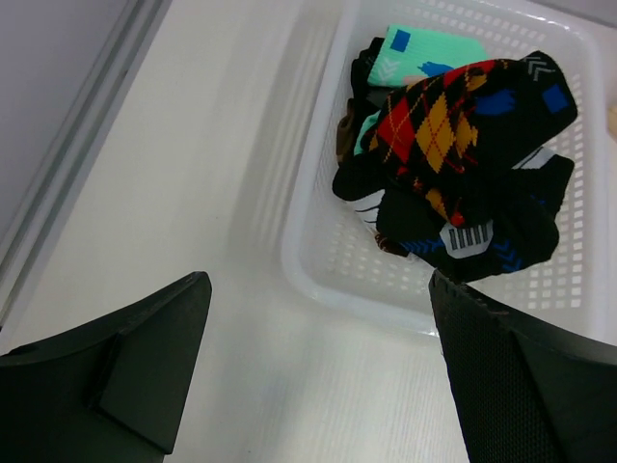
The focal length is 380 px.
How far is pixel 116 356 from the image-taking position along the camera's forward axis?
84 mm

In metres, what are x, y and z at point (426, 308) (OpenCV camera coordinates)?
(0.115, 0.077, 0.381)

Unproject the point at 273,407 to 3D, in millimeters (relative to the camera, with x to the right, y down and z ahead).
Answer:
(-36, 158, 337)

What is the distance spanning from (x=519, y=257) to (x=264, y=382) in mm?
242

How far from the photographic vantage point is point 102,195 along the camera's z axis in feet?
1.22

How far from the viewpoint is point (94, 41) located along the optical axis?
0.44 meters

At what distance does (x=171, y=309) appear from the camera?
0.372 ft

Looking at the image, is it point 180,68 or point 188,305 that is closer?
point 188,305

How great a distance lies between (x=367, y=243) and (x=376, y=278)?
3.7 centimetres

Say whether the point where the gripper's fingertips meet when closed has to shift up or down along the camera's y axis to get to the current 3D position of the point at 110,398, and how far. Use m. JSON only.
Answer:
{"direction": "down", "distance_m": 0.018}

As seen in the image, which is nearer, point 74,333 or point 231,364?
point 74,333

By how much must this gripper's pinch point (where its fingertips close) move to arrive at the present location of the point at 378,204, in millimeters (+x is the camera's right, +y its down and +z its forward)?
(58, -44, 192)

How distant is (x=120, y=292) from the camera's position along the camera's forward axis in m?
0.35

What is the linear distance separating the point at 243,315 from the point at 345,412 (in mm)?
129

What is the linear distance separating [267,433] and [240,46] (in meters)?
0.42

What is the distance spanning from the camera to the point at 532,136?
346mm

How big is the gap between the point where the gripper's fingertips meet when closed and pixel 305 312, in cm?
22.4

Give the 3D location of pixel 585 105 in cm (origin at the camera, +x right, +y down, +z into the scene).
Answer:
(26.4, -12.2, 36.0)

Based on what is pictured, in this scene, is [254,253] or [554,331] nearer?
[554,331]

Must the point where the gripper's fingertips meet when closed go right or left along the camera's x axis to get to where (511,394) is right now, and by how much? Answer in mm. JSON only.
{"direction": "right", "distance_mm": 43}

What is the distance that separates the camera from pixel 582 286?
0.31 metres

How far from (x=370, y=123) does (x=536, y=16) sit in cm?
20.8

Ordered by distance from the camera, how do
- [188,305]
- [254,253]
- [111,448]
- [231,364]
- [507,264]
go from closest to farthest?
[111,448] → [188,305] → [507,264] → [231,364] → [254,253]

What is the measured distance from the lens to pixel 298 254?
0.917 feet

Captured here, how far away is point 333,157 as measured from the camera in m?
0.39

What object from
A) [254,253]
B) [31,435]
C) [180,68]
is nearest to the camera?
[31,435]

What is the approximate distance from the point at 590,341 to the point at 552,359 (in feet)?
0.06
